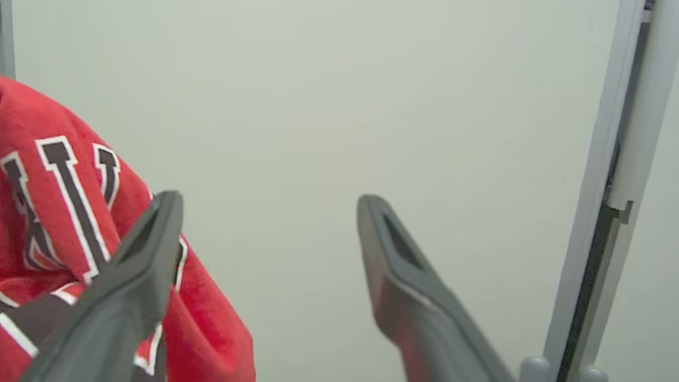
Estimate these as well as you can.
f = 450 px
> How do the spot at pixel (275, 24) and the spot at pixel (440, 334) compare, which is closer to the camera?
The spot at pixel (440, 334)
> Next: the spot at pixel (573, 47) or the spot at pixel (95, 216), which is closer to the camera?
The spot at pixel (95, 216)
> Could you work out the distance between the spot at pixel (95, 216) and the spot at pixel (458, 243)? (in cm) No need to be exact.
63 centimeters
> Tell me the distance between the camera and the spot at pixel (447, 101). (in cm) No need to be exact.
66 centimeters
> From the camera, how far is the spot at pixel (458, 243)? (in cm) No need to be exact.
71 centimeters
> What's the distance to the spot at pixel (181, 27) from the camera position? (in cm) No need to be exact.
68 centimeters
